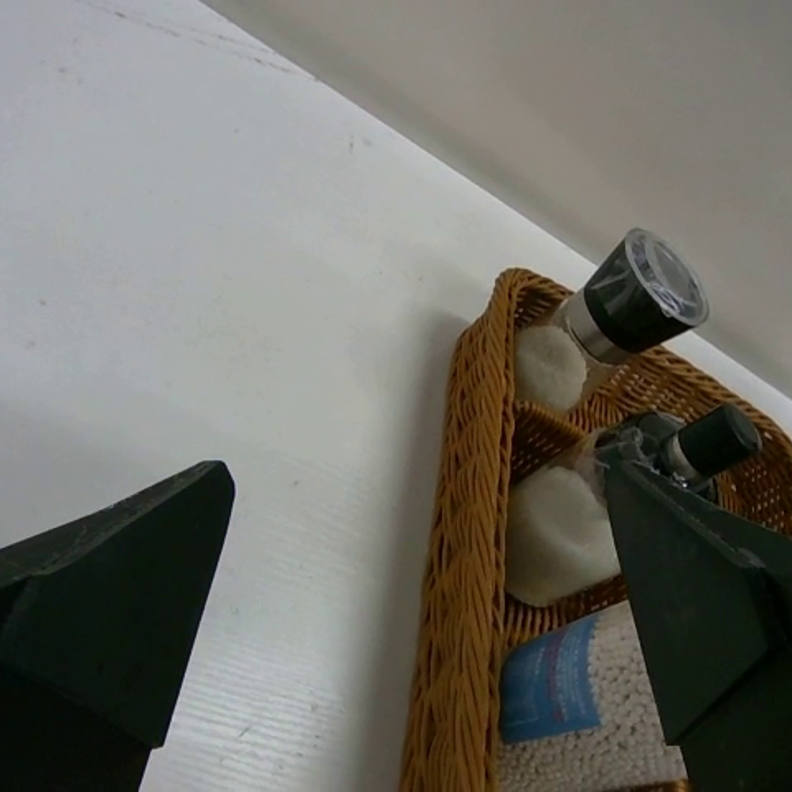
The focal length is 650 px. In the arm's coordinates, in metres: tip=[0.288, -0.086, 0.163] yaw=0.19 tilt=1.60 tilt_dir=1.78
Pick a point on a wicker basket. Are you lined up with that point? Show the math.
Wicker basket: pixel (499, 438)
Spot straight below the gripper: (204, 667)
Error right in the image: about 0.098 m
Error up in the image: about 0.111 m
Image right, in the arm's axes = (cos(yaw), sin(yaw)) = (cos(0.19), sin(0.19)) = (0.982, 0.189)
Image up, in the arm's axes = (-sin(yaw), cos(yaw)) = (-0.189, 0.982)
Move = error right * image right + error up * image up = 0.098 * (0.982, 0.189) + 0.111 * (-0.189, 0.982) = (0.075, 0.128) m
Target = tip + move = (0.288, -0.086) + (0.075, 0.128) = (0.363, 0.042) m
Length of the move = sqrt(0.075^2 + 0.128^2) = 0.148 m
Lined up (within 0.02 m)? 0.148 >= 0.02, so no
